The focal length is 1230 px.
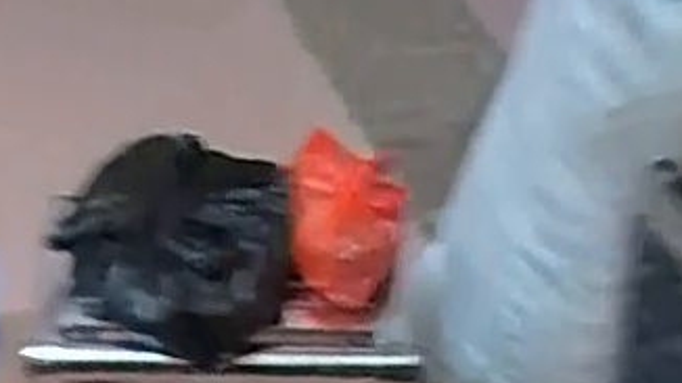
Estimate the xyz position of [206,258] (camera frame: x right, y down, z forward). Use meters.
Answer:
(-0.101, 0.050, 0.916)

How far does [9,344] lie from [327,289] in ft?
1.005

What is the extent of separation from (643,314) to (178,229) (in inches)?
23.96

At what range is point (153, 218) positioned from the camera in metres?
0.940

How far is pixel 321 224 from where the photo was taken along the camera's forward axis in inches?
38.16

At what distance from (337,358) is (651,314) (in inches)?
22.81

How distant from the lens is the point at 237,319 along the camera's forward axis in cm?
91.4

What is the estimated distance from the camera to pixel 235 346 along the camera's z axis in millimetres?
915

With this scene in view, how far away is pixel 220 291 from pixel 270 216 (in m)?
0.085

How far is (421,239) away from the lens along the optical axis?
131.1 cm

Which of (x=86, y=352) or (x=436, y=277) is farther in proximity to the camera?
(x=436, y=277)

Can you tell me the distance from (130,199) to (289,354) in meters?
0.175

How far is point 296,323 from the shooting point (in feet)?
3.178

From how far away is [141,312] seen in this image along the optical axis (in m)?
0.915

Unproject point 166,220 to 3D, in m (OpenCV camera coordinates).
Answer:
(-0.133, 0.022, 0.934)

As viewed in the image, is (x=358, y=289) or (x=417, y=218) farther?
(x=417, y=218)

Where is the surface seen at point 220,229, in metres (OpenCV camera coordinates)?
(-0.092, 0.029, 0.941)

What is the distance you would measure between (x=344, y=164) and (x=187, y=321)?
20.3 cm

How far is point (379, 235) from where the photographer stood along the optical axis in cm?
96.1

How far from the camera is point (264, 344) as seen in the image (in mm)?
918
